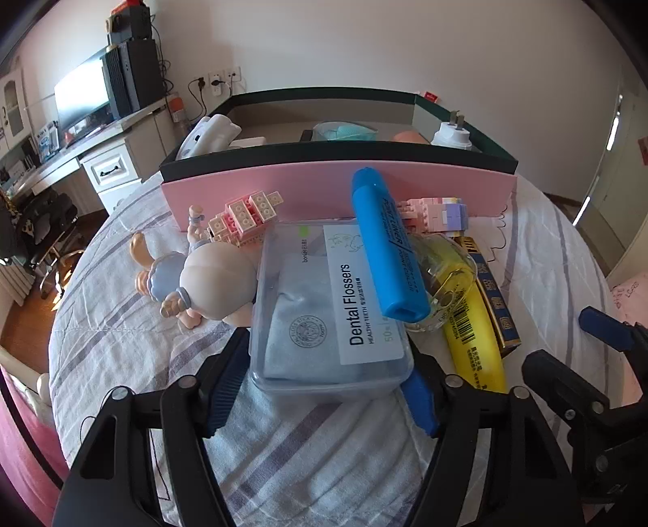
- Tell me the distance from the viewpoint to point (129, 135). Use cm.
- 65.5 cm.
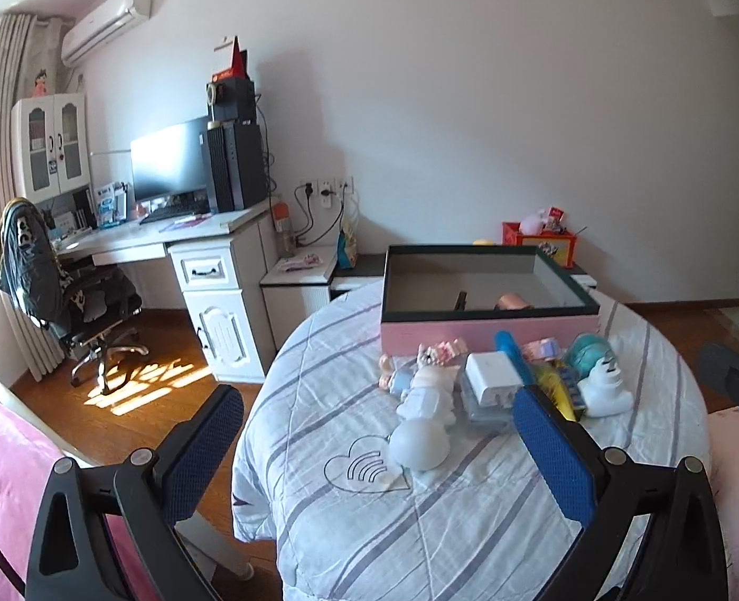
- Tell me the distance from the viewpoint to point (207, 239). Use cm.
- 105.7 cm.
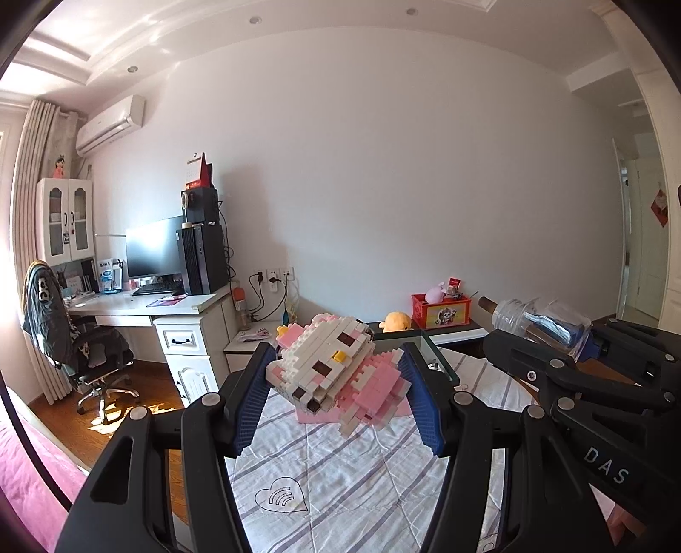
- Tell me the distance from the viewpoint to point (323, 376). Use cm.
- 9.1 cm.
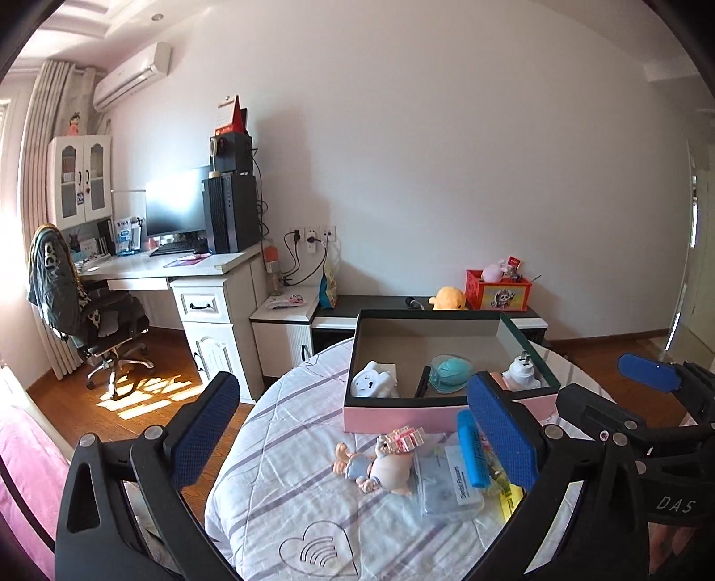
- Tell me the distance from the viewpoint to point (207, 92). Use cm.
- 119.6 cm.
